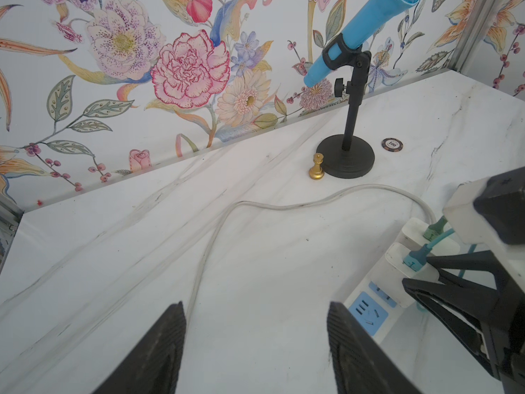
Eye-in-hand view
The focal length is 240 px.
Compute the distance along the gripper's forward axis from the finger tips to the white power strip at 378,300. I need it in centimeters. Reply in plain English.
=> The remaining forward travel before the fingers are even with the white power strip at 378,300 is 13.0 centimeters.
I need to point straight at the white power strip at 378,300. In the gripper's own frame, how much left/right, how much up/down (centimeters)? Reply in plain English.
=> To center the white power strip at 378,300 on the tool axis, the gripper moves 14.5 centimeters to the right and 15.7 centimeters down.
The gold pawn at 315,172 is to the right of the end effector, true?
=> Yes.
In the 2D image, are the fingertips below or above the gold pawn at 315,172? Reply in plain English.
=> The fingertips appear below the gold pawn at 315,172 in the 2D image.
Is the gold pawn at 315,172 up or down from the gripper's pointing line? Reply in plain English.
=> For pointing at the gold pawn at 315,172, the required vertical shift in the tool frame is down.
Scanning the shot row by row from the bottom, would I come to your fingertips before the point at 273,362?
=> No.
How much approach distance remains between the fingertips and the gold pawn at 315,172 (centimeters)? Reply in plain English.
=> The fingertips would draw level with the gold pawn at 315,172 after a forward move of 34.7 centimeters.
